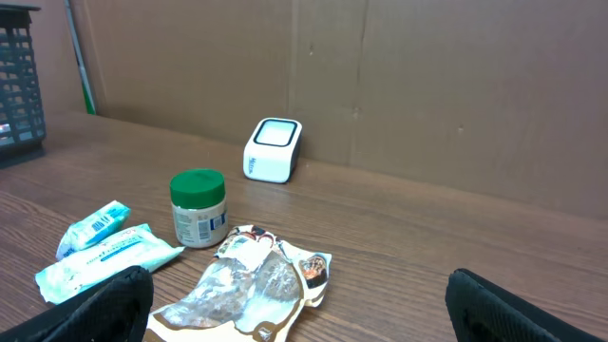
Question: Compared with the basket at pixel (22, 117), is the jar down or up in the picture?
Answer: Down

Question: where is the packet at pixel (129, 248) relative to the jar at pixel (197, 185) in camera left/right, up/down, forward/back terms?
Answer: Left by 68 mm, down by 69 mm, back by 25 mm

Question: If the robot picked up the packet and carried it to the basket at pixel (22, 117), would that object end up farther from the camera or closer to it than where it started?
Answer: Farther

